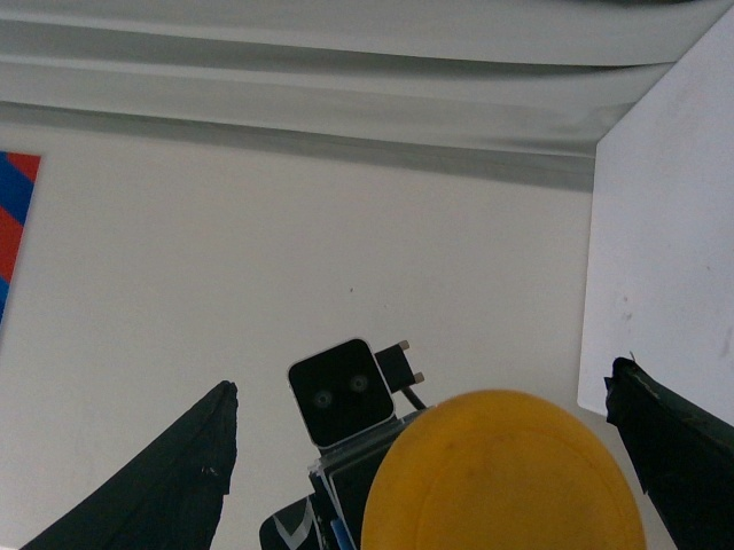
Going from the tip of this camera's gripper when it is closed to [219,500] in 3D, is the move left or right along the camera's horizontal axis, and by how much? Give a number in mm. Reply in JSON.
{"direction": "left", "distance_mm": 37}

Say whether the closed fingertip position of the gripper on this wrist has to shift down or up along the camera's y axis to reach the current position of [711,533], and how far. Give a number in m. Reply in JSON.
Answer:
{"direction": "down", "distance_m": 0.018}

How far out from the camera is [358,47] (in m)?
0.579

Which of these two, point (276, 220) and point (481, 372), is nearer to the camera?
point (481, 372)

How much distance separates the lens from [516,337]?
79.7 centimetres

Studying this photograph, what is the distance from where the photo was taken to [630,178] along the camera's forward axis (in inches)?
26.77

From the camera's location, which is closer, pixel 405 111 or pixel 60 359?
pixel 405 111

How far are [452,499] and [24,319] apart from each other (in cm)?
102.8

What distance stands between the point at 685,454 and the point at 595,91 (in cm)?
70.7

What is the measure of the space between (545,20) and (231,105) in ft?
1.643

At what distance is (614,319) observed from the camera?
685mm

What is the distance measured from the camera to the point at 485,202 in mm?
830

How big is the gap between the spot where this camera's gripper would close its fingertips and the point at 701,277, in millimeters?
539

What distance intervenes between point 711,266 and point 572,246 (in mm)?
331

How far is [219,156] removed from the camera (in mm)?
865

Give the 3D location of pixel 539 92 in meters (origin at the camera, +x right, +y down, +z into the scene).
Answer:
(0.251, -0.275, 0.661)

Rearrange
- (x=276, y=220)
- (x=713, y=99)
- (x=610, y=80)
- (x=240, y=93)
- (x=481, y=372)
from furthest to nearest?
(x=276, y=220) → (x=481, y=372) → (x=240, y=93) → (x=610, y=80) → (x=713, y=99)

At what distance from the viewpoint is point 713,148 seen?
19.62 inches

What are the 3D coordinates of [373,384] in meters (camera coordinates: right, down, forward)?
(0.003, 0.046, 0.205)

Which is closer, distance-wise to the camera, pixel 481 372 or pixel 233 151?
pixel 481 372

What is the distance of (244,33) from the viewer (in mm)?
572

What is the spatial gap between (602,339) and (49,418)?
971mm

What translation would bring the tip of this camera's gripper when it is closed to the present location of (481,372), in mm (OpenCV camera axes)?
(189, 138, 691)

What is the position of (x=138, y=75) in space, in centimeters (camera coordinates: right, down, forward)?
(-35.2, -31.7, 69.5)

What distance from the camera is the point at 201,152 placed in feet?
2.849

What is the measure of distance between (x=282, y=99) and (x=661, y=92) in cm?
54.7

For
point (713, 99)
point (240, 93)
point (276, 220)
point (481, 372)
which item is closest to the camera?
point (713, 99)
